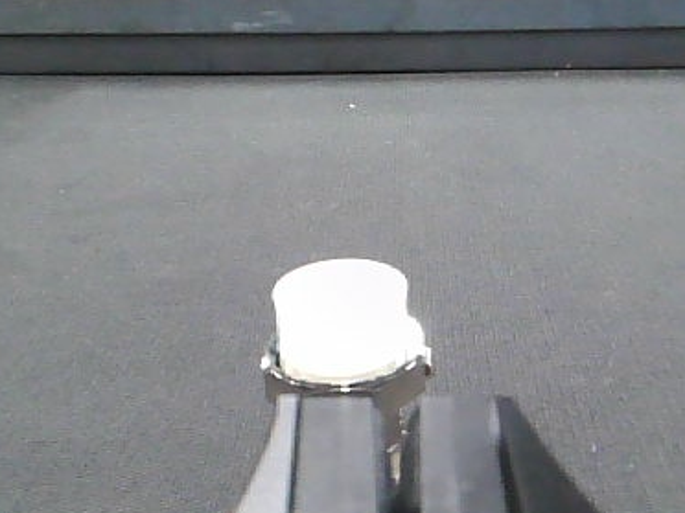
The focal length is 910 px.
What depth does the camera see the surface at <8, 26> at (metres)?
0.876 m
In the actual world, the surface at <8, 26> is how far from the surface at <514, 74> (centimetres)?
48.1 cm
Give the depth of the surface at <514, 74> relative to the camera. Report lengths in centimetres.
85.6 cm
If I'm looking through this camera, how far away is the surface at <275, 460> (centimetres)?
9.6 cm
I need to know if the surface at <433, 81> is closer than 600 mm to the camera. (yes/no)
no
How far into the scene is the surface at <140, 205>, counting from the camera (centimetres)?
60.6 cm
